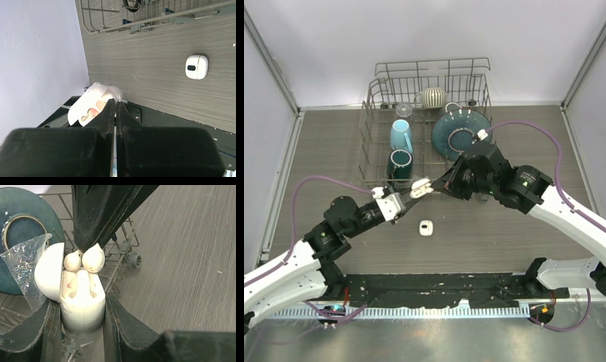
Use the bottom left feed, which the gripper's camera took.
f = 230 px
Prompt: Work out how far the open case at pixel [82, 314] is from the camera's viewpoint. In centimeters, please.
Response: 11.2cm

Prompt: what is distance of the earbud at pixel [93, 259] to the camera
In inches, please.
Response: 5.9in

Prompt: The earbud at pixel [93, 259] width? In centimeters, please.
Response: 1.6cm

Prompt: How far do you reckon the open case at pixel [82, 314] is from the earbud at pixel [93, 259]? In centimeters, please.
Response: 4.7cm

